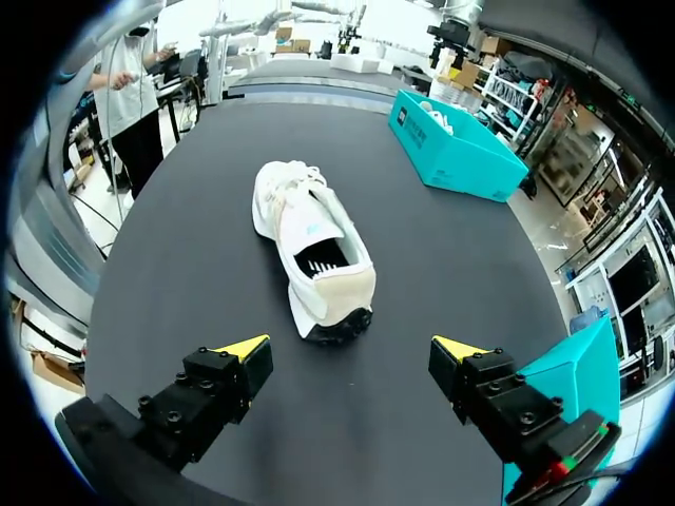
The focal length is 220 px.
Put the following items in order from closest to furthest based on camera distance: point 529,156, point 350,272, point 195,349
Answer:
point 350,272, point 195,349, point 529,156

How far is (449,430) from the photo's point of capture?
0.204 metres

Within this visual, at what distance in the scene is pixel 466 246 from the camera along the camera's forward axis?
0.390 m

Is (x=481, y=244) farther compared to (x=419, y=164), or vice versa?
(x=419, y=164)

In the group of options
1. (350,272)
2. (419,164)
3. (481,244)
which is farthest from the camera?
(419,164)

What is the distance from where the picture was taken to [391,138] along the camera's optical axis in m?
0.585

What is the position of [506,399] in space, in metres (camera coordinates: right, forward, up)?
(0.050, 0.048, -0.045)

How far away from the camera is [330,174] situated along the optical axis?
0.422m

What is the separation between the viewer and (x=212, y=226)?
0.990 feet

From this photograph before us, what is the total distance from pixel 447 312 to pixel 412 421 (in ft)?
0.540

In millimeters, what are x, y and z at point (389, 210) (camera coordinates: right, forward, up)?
(68, 396, 91)

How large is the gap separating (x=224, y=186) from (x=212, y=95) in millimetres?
1957

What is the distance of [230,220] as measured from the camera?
0.314 metres

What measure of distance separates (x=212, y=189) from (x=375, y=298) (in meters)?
0.355

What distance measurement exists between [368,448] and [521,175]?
677mm

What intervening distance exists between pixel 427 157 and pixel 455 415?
49.9 cm

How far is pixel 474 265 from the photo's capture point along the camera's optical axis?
367 millimetres

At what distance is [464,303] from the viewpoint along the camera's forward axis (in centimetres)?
31.7

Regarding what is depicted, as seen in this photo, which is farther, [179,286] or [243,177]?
[243,177]

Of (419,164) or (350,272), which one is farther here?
(419,164)

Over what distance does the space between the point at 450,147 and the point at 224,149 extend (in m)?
0.516

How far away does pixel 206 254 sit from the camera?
0.274 m

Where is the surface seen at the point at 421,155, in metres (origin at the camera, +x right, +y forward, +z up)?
(0.165, 0.472, 0.250)
